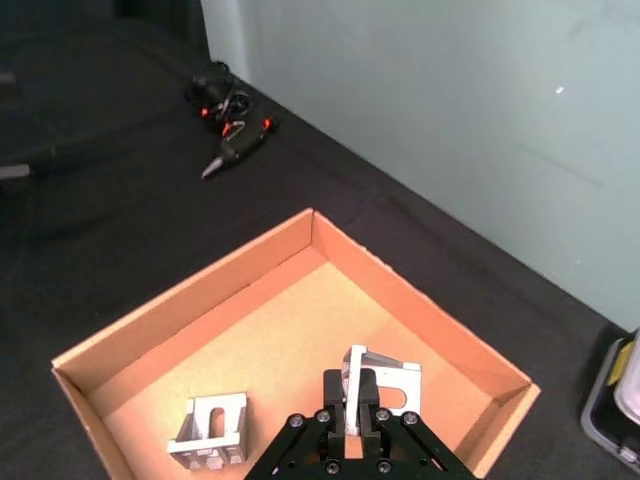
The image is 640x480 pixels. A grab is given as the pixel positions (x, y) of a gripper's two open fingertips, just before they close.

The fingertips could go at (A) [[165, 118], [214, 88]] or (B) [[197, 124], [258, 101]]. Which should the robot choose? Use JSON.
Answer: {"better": "B", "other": "finger_hits_object"}

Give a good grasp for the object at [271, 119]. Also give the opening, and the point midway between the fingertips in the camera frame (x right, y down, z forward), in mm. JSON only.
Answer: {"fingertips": [[198, 127], [261, 100]], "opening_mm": 89, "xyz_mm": [-98, -142, 438]}

